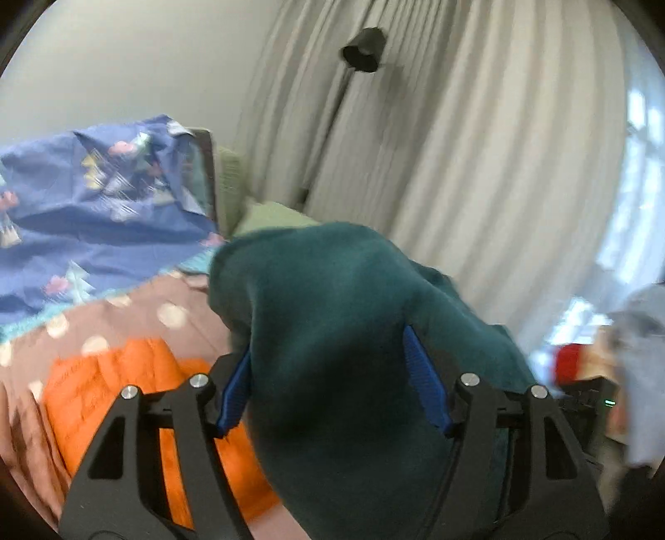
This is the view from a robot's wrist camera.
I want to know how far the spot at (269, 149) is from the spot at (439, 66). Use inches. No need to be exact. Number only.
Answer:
35
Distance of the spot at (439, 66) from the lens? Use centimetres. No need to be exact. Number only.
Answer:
65
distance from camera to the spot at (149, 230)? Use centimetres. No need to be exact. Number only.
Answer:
68
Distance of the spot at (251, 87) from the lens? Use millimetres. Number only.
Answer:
1092
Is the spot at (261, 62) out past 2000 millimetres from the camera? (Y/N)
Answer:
N
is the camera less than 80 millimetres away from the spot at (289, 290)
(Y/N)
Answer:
N
